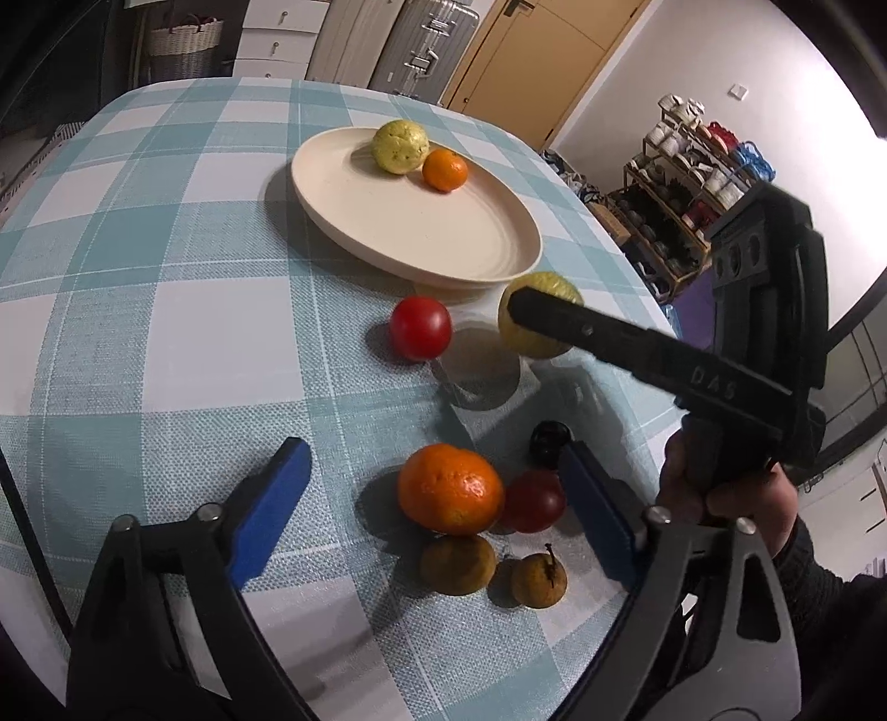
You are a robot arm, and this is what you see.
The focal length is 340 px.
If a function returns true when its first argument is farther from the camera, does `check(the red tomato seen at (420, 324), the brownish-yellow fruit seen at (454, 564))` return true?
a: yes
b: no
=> a
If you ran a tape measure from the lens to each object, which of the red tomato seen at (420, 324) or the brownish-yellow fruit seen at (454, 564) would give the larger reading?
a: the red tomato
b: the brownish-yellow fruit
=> a
